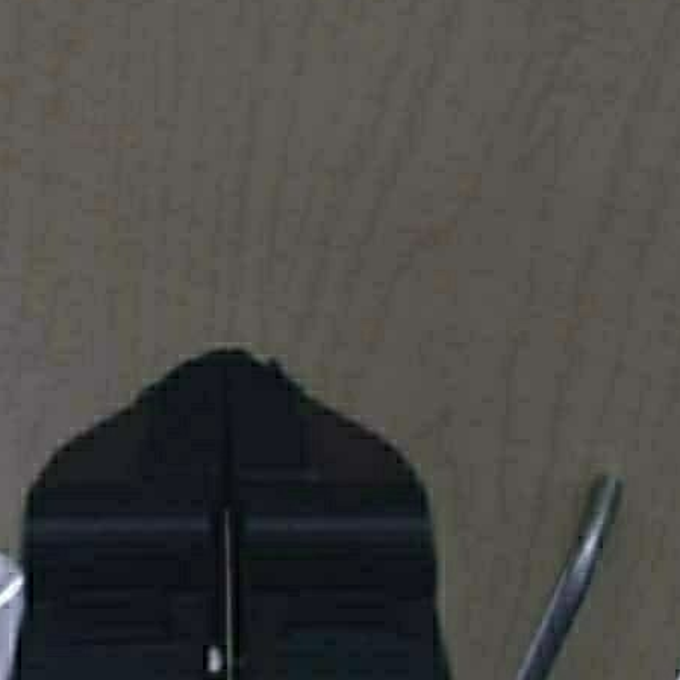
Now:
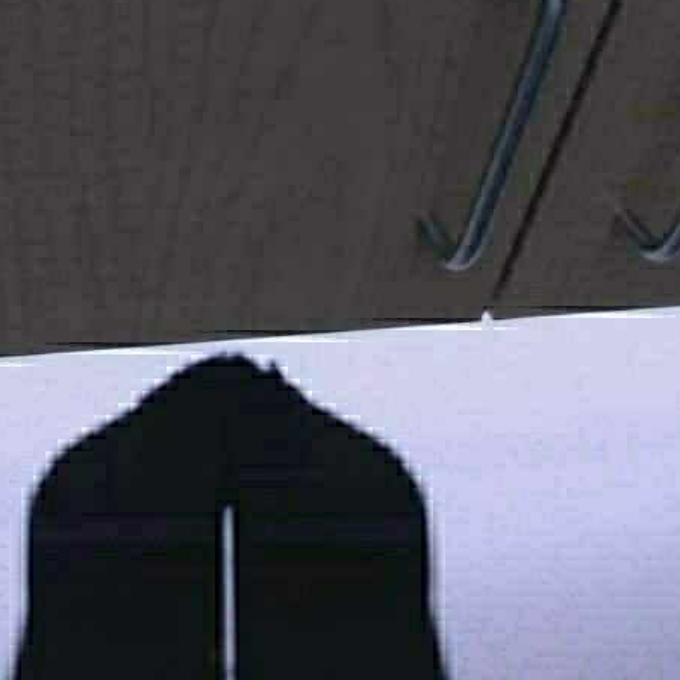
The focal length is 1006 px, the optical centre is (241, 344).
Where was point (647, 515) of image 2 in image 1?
out of view
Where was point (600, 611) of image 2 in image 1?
out of view
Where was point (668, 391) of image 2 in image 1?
out of view
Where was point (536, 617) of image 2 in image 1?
out of view
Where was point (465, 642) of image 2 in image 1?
out of view
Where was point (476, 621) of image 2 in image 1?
out of view
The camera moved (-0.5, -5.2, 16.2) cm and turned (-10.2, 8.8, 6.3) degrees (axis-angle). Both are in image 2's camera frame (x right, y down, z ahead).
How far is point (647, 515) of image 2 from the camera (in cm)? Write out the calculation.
Match in image 1: out of view, so can't triangulate
Depth by eye ≈ 70.5 cm
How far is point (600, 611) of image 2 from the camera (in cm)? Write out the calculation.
Match in image 1: out of view, so can't triangulate
Depth by eye ≈ 64.1 cm
